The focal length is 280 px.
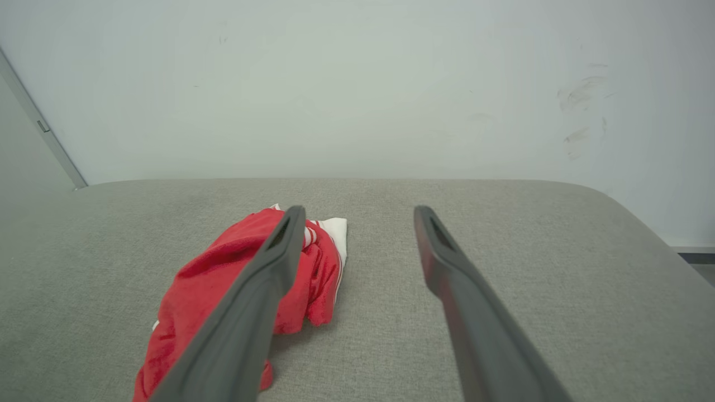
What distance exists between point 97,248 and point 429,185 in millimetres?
518

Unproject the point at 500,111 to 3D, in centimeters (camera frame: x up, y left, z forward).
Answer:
(18.2, -30.4, 57.3)

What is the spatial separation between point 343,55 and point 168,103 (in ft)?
1.512

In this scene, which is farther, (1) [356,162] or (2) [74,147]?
(2) [74,147]

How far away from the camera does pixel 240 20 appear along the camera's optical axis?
552mm

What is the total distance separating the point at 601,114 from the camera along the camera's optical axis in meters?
0.543

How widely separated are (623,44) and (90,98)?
1231 millimetres

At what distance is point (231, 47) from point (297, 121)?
0.205 m

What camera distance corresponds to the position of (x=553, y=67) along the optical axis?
51.5 cm

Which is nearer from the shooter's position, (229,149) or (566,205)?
(566,205)

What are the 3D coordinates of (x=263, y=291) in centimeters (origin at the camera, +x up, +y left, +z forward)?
(-2.5, 2.5, 7.3)

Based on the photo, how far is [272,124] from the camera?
661 mm

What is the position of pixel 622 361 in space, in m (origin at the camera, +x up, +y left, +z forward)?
(-0.139, -0.224, 0.214)

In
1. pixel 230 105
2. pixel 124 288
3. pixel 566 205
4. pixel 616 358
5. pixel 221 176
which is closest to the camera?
pixel 616 358

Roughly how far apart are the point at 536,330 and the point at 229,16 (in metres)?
0.724

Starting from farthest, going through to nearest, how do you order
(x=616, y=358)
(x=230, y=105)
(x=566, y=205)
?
(x=230, y=105) → (x=566, y=205) → (x=616, y=358)

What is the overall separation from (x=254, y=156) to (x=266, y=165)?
3.7cm

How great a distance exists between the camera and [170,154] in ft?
2.467

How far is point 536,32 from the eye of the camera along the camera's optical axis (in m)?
0.492

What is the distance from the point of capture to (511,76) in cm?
53.5

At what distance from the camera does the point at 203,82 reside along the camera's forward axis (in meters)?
0.631

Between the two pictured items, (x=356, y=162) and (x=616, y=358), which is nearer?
(x=616, y=358)

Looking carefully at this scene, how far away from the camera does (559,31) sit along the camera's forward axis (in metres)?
0.485
